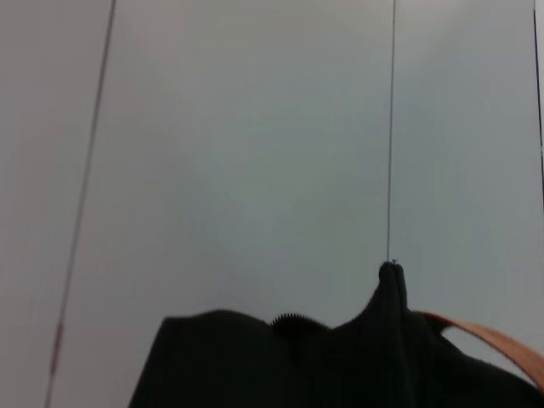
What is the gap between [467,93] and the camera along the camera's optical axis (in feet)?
2.491

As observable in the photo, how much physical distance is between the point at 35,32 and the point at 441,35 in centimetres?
54.4

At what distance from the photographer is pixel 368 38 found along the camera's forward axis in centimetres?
71.9

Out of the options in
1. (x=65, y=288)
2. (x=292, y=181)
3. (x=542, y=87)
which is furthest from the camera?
(x=542, y=87)

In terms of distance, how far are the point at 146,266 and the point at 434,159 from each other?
0.421 meters

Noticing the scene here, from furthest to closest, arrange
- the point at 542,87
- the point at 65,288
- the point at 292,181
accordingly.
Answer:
the point at 542,87, the point at 292,181, the point at 65,288

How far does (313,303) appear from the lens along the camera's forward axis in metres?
0.629

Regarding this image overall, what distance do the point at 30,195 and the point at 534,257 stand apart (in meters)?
0.671

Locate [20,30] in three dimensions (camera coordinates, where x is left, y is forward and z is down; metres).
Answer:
(0.275, 0.585, -0.198)

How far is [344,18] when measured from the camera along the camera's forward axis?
712mm

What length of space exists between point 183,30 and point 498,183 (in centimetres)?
48.6

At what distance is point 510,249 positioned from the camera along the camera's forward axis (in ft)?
2.431

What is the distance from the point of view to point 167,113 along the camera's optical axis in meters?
0.617

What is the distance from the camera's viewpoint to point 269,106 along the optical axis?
0.656 metres

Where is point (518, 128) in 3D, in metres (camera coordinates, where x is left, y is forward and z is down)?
(-0.374, 0.775, -0.115)

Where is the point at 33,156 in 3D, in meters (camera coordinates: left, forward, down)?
(0.254, 0.570, -0.054)

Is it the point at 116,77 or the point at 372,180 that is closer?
the point at 116,77

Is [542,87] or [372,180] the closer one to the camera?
[372,180]

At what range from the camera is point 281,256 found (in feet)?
2.012

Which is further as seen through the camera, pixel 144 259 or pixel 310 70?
pixel 310 70

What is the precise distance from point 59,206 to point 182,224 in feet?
0.437

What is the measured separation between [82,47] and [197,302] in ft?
1.060

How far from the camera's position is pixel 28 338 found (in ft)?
1.786
